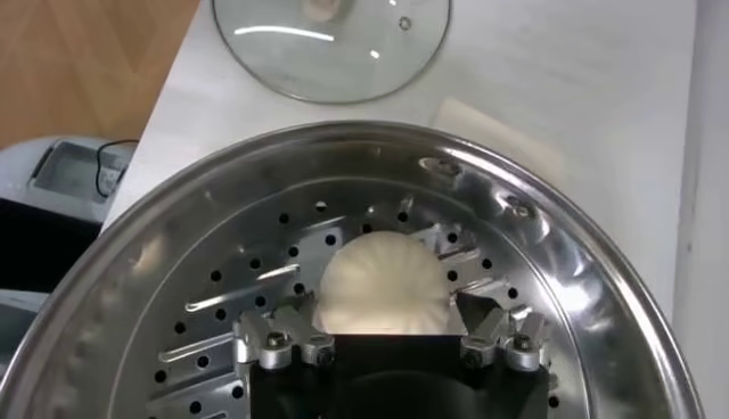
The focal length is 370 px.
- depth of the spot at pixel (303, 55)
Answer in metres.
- 0.426 m
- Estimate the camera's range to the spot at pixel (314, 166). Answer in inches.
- 8.9 in
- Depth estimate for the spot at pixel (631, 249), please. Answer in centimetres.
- 41.0 cm
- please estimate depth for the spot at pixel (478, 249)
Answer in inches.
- 9.5 in
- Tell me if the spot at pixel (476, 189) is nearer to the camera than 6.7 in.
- nope
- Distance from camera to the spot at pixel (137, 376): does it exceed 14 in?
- nope
